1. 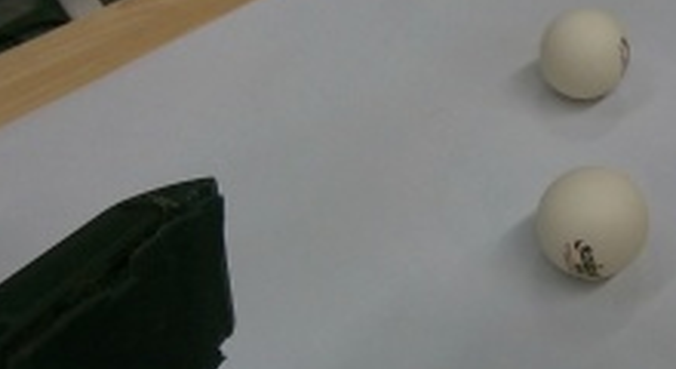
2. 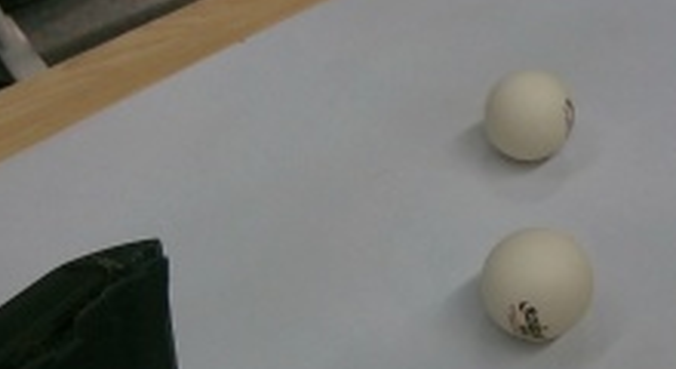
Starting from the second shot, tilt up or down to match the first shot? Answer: Down
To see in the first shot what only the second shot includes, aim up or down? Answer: Up
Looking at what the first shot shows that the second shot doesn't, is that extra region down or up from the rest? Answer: Down
